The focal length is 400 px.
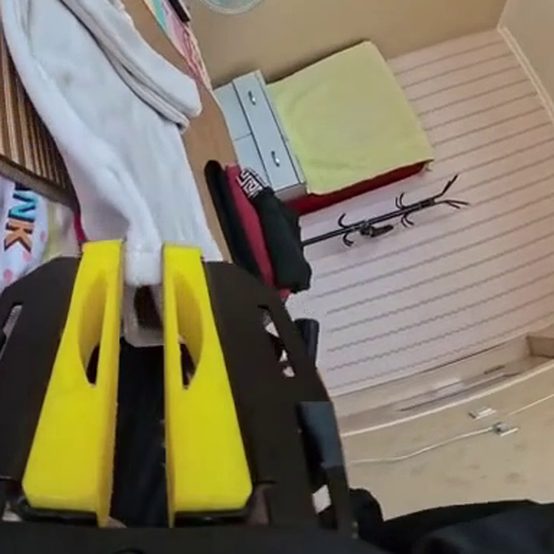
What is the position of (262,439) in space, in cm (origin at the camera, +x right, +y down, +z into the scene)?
(-0.2, 3.1, 7.5)

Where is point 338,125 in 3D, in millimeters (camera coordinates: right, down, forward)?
(450, -988, 2649)

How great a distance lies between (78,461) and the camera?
61mm

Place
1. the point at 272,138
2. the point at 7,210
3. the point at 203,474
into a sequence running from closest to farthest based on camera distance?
the point at 203,474 < the point at 7,210 < the point at 272,138

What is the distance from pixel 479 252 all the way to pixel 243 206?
8.041 feet

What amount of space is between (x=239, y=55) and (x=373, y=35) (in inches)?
39.35

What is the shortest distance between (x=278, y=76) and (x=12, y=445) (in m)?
3.057

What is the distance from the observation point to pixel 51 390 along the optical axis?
2.71 inches

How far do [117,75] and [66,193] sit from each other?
0.307 m

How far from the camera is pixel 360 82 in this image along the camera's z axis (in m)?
2.632

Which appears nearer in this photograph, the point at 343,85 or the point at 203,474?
the point at 203,474

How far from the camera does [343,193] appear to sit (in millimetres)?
2819

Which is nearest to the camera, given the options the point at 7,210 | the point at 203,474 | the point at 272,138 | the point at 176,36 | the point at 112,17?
the point at 203,474

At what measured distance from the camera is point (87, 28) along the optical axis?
434 millimetres

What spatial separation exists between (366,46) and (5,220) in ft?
9.766

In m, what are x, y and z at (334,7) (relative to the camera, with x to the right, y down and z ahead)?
(0.457, -1.624, 2.225)

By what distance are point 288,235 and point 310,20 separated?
191.5 centimetres

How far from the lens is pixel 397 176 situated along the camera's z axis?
2.806 m

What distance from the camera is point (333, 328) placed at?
2943 mm

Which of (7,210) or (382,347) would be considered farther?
(382,347)

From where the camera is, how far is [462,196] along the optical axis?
288.0 cm

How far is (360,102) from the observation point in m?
2.636

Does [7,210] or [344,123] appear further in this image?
[344,123]
